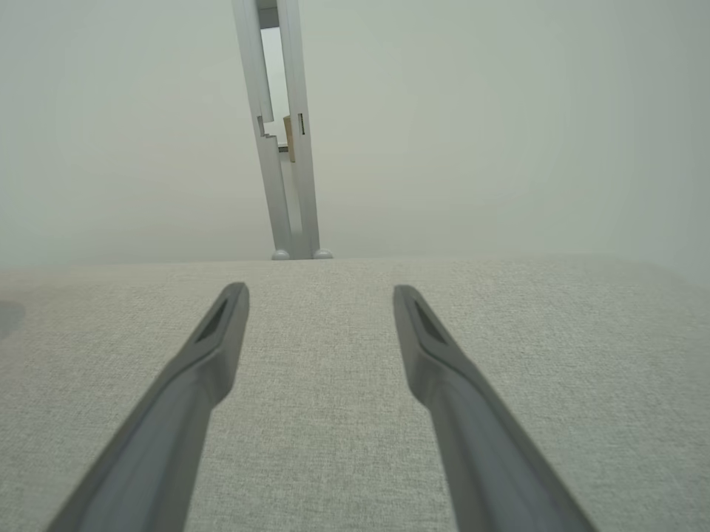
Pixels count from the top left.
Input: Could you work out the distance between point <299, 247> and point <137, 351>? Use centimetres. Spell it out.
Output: Fifty centimetres.
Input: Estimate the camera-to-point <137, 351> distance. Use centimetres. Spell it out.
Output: Twenty-eight centimetres.
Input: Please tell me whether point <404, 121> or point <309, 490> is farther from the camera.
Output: Point <404, 121>.
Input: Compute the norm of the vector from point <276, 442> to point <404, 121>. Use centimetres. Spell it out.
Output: Fifty-six centimetres.
